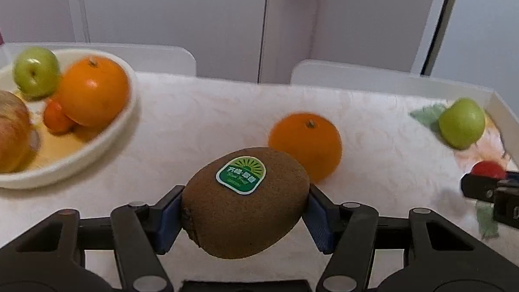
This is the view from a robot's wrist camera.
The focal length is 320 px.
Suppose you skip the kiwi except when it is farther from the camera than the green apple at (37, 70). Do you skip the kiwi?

yes

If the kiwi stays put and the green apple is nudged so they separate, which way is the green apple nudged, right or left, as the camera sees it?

left

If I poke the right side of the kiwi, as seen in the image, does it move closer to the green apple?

yes

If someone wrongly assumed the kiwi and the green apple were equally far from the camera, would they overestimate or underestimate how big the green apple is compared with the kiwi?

underestimate

